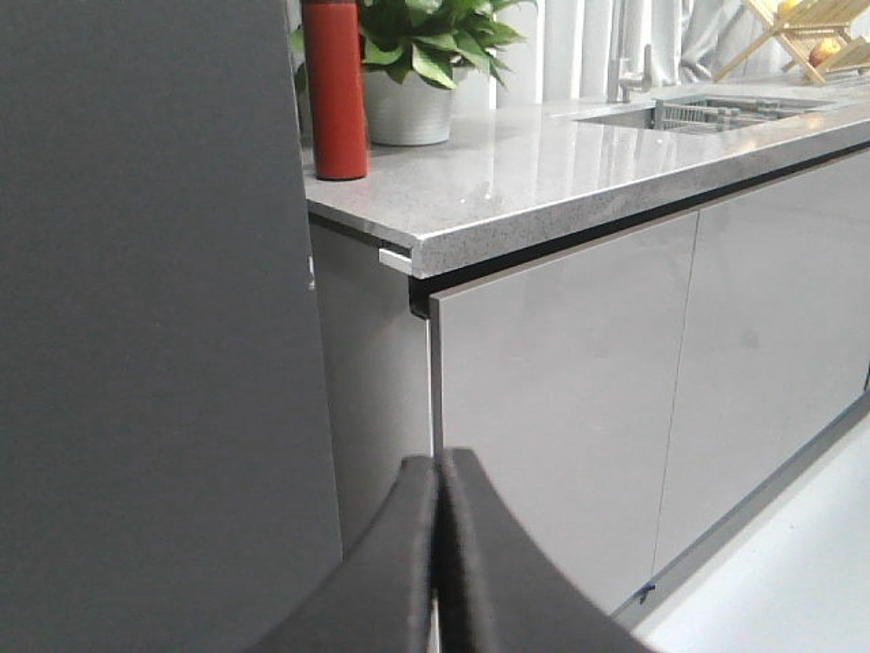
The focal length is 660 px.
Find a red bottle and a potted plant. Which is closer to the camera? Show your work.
Red bottle: pixel (335, 89), depth ≈ 82.5 cm
Potted plant: pixel (413, 61), depth ≈ 96.1 cm
Compare the depths: 82.5 < 96.1
Closer: red bottle
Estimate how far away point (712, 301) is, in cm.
111.7
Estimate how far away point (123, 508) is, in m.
0.49
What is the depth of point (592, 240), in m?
0.85
